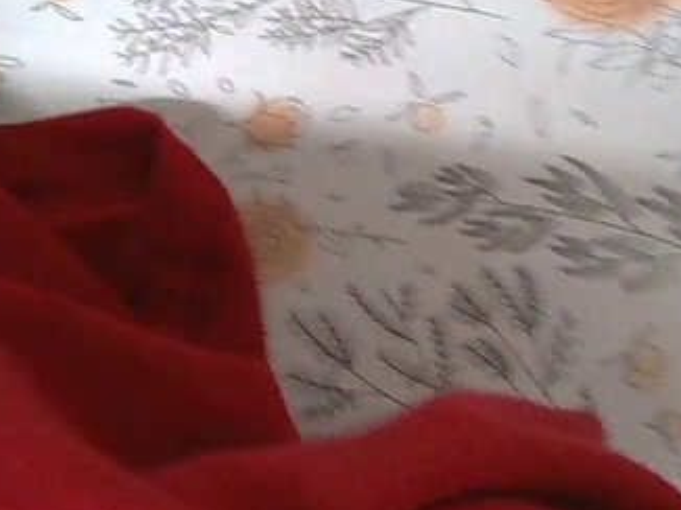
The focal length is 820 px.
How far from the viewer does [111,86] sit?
0.892 ft

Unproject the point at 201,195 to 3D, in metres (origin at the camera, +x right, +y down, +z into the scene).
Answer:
(-0.041, -0.017, 0.246)

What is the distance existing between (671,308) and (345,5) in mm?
140

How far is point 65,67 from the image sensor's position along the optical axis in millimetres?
275

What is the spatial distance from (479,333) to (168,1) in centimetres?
15.0

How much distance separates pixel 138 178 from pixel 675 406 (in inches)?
6.79

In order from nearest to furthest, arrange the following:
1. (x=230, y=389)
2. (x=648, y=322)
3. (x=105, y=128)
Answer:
(x=230, y=389) → (x=648, y=322) → (x=105, y=128)

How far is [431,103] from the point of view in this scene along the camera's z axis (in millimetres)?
260

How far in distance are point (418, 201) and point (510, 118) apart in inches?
1.54

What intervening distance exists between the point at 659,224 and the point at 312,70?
4.63 inches

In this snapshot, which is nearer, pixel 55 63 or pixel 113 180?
pixel 113 180

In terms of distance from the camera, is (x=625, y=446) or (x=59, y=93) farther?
(x=59, y=93)

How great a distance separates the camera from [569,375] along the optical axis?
0.23 meters

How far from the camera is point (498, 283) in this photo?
24.4 cm

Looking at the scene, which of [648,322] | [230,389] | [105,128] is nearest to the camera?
[230,389]

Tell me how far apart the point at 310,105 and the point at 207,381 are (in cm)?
9.9

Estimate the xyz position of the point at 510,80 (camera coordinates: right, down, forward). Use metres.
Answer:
(0.053, -0.054, 0.260)

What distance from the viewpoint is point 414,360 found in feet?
0.79

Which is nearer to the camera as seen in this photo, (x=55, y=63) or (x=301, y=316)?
(x=301, y=316)

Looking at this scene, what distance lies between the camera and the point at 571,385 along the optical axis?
234mm

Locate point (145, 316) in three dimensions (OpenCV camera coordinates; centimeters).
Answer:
(-5.7, 1.8, 23.9)

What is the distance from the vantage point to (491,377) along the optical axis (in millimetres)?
237

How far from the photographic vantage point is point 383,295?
246 mm
